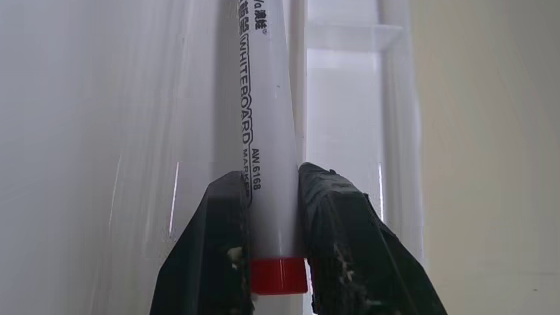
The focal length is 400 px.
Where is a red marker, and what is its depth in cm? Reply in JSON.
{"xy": [278, 273], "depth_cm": 8.6}
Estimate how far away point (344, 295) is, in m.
0.065
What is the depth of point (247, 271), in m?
0.065
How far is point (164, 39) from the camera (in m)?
0.159
